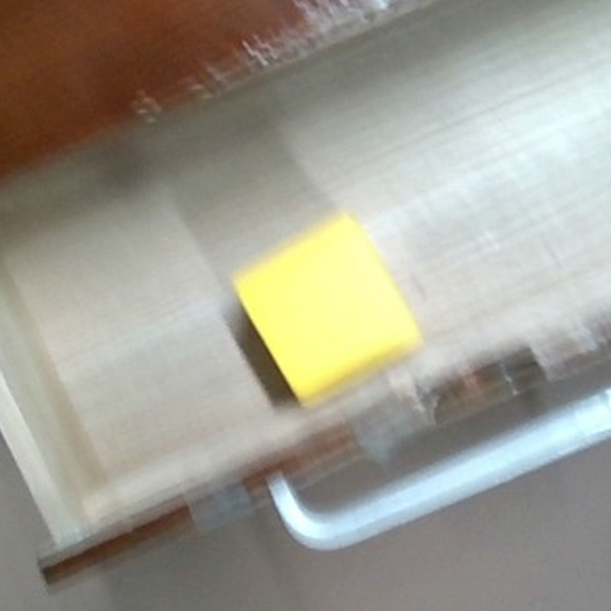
the yellow block at (328, 313) span across - 0.049 m
depth reading for the yellow block at (328, 313) - 0.286 m
